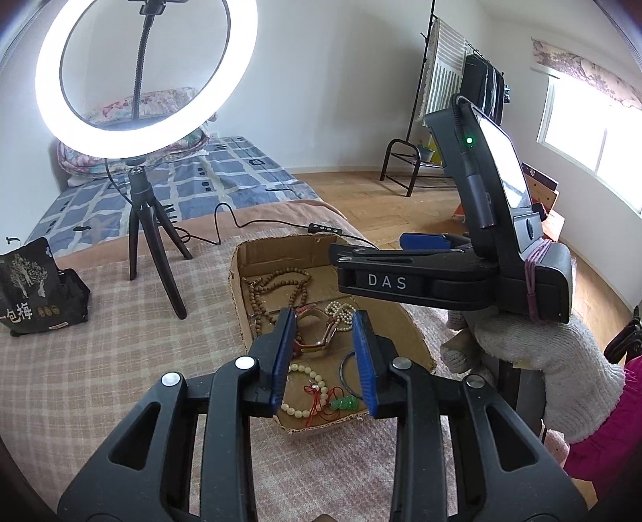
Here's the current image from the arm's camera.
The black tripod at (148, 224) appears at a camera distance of 25.4 cm.
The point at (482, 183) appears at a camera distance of 9.1 cm.
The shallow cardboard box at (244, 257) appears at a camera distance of 35.1 cm.
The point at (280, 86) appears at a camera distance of 132.3 cm.
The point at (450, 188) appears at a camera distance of 216.7 cm.
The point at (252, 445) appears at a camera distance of 18.0 cm.
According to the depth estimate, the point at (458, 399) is 6.2 cm from the camera.
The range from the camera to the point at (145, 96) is 65.1 cm.
